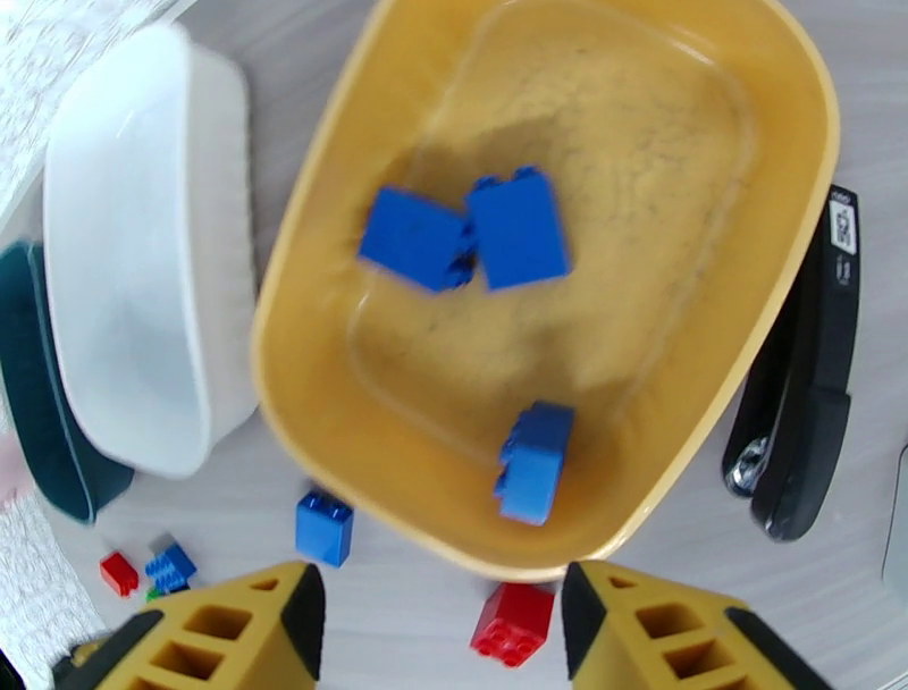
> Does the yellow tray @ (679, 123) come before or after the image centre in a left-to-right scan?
after
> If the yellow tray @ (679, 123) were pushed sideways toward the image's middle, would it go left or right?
left
